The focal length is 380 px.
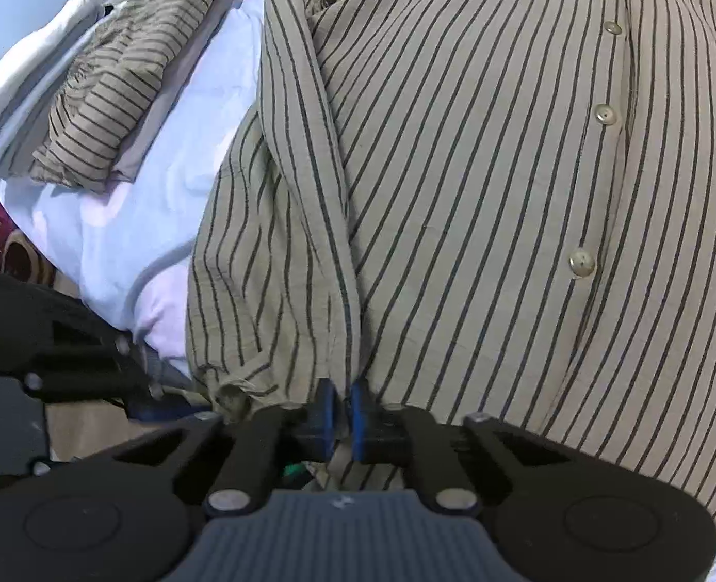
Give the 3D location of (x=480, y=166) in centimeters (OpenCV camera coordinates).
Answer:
(6.4, -6.5, 18.8)

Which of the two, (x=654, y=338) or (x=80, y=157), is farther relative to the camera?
(x=80, y=157)

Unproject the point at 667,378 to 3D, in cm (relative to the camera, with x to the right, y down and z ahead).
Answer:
(14.5, 4.0, 13.4)

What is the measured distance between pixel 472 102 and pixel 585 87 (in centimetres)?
7.6

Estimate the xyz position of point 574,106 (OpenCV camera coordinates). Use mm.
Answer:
(127, -108, 181)

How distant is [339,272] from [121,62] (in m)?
0.301

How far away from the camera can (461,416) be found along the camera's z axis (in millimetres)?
163

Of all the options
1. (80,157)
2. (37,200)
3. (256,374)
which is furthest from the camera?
(37,200)

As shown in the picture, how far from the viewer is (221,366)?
208mm

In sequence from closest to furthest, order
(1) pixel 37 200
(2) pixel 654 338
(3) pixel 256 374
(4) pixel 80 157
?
(2) pixel 654 338
(3) pixel 256 374
(4) pixel 80 157
(1) pixel 37 200

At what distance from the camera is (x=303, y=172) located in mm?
192

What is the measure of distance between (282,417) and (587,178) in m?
0.184

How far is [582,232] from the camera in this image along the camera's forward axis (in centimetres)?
16.6

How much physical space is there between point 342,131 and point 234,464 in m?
0.201

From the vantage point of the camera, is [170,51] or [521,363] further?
[170,51]

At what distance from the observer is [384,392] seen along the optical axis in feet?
0.573

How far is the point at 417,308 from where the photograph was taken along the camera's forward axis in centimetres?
18.0

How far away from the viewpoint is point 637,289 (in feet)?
0.486

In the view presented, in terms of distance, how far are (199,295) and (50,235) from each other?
278 mm

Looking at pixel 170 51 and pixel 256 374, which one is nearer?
pixel 256 374

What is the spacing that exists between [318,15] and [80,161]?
9.48 inches

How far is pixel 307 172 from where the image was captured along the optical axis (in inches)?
7.51

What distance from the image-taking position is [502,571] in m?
0.039
